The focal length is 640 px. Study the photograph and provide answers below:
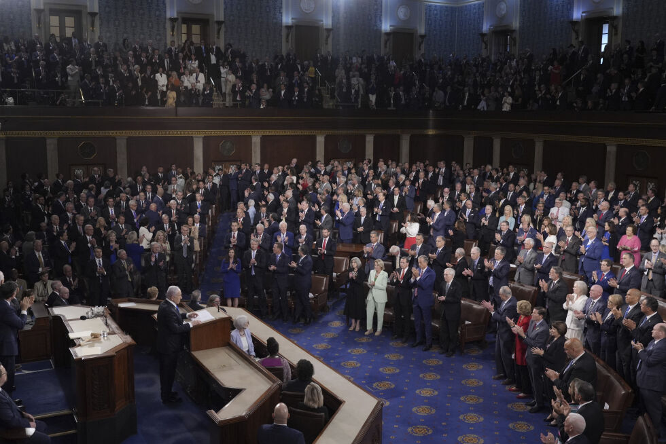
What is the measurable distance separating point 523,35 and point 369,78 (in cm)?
766

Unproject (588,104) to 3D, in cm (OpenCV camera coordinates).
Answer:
(826, -382, 2072)

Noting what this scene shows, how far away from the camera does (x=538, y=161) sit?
22547mm

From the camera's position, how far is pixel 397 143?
27203 mm

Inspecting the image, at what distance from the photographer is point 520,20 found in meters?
28.6

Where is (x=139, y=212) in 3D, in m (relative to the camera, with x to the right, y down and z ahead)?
(-4.78, -0.24, 15.80)

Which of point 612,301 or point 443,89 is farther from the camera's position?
point 443,89

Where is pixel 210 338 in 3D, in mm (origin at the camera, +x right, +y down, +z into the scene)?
(-1756, 1668, 9156)

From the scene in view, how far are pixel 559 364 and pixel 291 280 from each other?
6.34m

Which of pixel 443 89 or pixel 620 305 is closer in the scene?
pixel 620 305

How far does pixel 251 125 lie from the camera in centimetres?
2433

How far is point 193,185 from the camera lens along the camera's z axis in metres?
18.6

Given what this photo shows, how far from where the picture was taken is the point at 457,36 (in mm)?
31984

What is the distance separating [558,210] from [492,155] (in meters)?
9.68

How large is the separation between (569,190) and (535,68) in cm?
516

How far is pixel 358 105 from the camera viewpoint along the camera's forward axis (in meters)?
26.1

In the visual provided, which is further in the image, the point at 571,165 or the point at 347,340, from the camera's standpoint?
the point at 571,165

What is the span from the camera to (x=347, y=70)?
87.3ft

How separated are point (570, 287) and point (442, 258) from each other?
241 cm

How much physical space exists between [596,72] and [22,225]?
60.5 ft

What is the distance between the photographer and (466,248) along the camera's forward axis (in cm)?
1470

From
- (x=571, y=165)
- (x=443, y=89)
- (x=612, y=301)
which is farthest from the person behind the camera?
(x=443, y=89)

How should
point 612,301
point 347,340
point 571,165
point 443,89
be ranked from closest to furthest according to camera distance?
point 612,301
point 347,340
point 571,165
point 443,89
